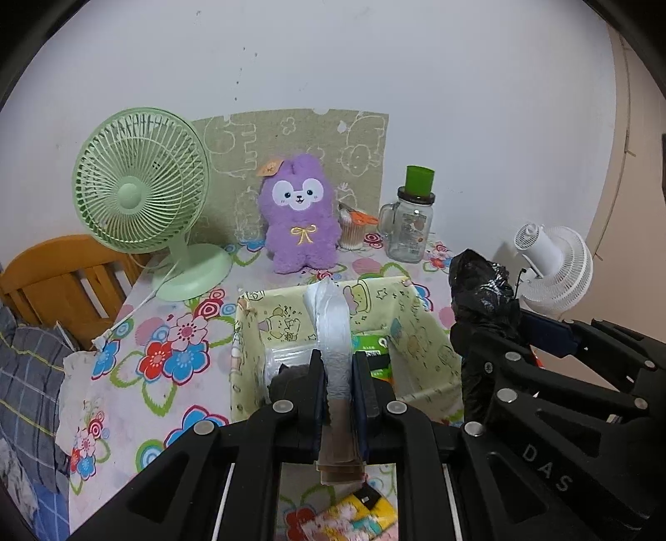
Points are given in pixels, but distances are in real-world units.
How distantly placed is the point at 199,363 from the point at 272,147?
1.343 feet

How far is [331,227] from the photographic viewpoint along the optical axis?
0.454m

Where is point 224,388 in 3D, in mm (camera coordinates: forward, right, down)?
(278, -137, 119)

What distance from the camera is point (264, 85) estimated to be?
35.1cm

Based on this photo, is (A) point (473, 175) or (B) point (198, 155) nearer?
(B) point (198, 155)

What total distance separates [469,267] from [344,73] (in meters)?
0.471

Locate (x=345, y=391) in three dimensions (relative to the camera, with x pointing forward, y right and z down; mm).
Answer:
(100, 4, 41)

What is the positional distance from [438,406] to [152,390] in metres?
0.339

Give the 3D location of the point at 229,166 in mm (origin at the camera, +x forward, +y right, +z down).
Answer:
(441, -214, -252)

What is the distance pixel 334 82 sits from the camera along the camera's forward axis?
37.2 cm

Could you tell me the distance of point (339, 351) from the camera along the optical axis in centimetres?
10.9

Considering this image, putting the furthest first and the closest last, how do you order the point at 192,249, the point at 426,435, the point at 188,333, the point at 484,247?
the point at 484,247 > the point at 192,249 > the point at 188,333 > the point at 426,435

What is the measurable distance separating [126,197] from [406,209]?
0.448 metres

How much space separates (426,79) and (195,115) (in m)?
0.477

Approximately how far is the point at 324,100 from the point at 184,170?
30.7 cm

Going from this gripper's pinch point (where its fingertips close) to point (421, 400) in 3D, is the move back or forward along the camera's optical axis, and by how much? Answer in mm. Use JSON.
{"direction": "forward", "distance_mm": 46}

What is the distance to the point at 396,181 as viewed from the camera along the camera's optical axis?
53.3 cm

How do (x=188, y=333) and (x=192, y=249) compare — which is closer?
(x=188, y=333)

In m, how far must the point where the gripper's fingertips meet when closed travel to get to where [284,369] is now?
0.130

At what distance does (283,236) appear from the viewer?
42.9 centimetres

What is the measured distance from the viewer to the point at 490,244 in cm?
70.4

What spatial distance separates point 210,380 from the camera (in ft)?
0.931

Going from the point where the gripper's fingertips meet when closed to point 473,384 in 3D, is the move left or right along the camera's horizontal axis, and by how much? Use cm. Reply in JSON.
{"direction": "right", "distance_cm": 7.3}

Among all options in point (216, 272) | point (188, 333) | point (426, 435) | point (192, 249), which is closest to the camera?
point (426, 435)

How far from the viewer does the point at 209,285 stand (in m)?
0.419

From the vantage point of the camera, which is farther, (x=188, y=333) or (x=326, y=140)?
(x=326, y=140)

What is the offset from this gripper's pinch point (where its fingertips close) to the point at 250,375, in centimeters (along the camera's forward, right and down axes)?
(8.6, -7.8, 4.2)
